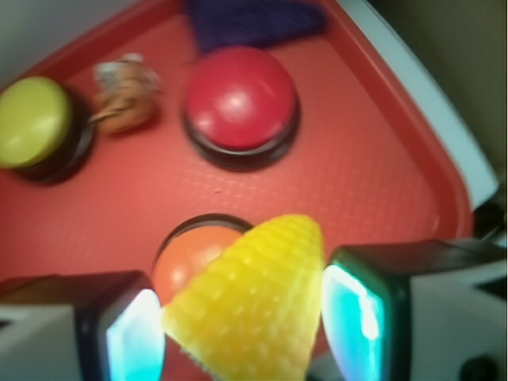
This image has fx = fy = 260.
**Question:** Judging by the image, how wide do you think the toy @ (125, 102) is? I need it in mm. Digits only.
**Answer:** 38

